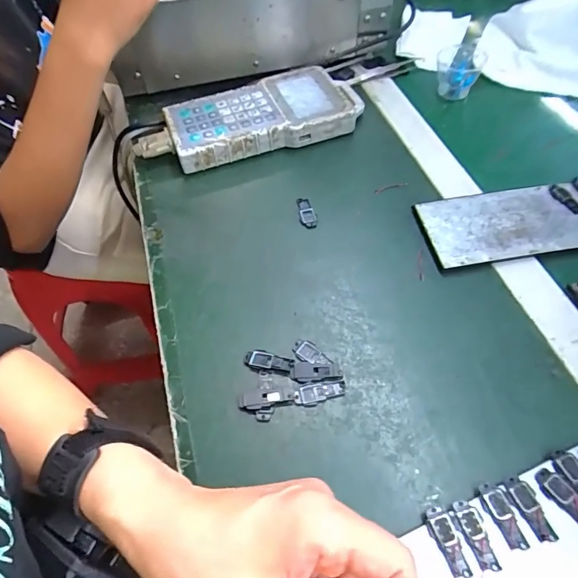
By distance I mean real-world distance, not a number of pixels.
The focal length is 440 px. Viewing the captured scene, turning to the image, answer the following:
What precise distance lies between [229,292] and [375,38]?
1.295 feet

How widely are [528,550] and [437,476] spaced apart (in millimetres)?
63

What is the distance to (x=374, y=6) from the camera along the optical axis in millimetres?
528

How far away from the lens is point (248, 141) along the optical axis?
0.475 metres

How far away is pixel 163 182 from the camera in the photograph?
477mm

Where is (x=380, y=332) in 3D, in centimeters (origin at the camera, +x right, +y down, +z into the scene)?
(7.7, 3.6, 36.5)

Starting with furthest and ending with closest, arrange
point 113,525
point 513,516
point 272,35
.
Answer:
point 272,35, point 513,516, point 113,525

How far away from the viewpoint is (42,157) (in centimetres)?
47.5

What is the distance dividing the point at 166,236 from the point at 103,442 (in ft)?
0.792

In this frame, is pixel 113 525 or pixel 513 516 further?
pixel 513 516

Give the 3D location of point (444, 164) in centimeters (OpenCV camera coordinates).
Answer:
(16.9, -13.5, 47.6)

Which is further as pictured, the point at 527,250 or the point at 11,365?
the point at 527,250

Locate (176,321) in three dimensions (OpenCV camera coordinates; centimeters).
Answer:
(-9.7, 2.8, 37.6)

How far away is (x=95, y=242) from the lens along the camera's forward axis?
0.692m

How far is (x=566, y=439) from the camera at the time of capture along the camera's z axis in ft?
1.009

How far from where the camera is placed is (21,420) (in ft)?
0.823

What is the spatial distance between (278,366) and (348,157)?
257mm

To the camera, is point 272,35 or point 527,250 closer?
point 527,250

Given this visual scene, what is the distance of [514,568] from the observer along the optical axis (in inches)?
10.30

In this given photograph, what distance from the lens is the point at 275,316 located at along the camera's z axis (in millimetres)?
378

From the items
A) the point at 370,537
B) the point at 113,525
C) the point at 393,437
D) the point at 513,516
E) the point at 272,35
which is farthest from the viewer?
the point at 272,35

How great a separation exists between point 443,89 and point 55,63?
0.435 m

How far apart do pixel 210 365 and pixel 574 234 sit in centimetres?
35.0
